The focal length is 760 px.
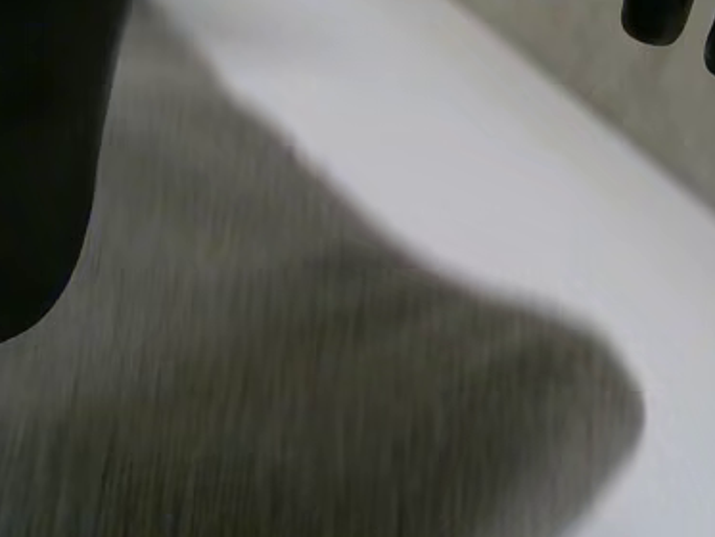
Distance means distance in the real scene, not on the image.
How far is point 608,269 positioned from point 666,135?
0.25 meters

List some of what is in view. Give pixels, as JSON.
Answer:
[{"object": "towel", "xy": [209, 505]}]

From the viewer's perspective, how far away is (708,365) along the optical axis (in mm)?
425

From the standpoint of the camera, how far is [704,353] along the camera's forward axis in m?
0.44

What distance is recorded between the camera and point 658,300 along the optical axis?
1.511 ft

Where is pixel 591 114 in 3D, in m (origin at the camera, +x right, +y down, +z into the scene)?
(0.218, -0.144, 0.681)

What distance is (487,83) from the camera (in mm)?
614

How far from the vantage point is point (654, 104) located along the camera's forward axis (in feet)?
2.14

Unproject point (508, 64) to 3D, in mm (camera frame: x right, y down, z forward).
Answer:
(140, -189, 680)

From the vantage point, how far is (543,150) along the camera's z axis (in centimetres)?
56.0

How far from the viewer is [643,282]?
467mm

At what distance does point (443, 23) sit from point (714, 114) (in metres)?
0.25

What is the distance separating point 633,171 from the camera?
24.31 inches
